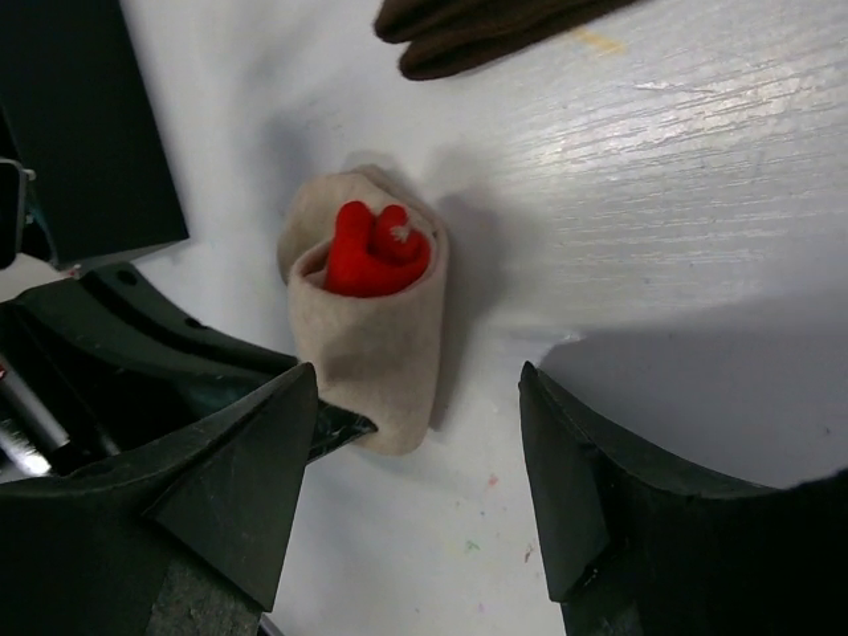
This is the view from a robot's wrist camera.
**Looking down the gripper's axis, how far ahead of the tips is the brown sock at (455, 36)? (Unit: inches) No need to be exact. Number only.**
2

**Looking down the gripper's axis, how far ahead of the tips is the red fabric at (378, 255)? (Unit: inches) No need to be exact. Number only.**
1

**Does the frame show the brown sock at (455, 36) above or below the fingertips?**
Above.

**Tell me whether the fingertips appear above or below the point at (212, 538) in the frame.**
Above.

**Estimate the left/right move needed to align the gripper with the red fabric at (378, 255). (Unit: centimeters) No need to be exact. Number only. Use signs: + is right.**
-1

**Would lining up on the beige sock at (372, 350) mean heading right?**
No.

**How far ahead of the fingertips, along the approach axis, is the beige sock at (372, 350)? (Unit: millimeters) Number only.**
10

